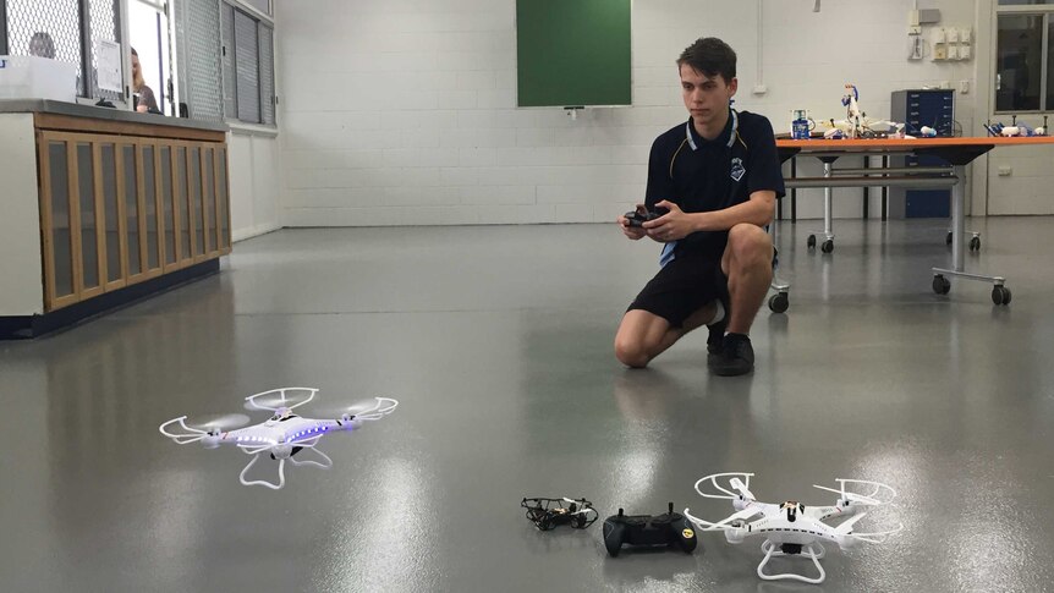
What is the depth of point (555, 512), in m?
1.808
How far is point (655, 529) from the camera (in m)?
1.674
